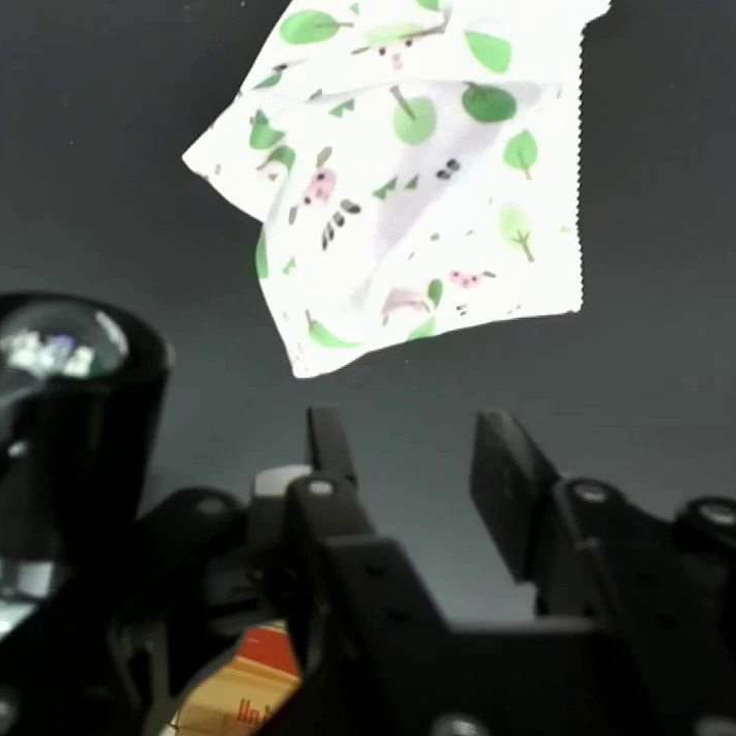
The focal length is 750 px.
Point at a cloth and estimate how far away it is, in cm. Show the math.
Position in the image: (388, 146)
Opposite edges: (215, 189), (578, 189)
Span in the image = 578 − 215 = 363 px
True span ≈ 13.2 cm
Depth = focal length × true span ÷ span in the image = 750 × 13.2 ÷ 363 = 27.3 cm
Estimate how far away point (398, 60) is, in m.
0.252
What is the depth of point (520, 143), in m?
0.259
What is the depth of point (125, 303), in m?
0.328
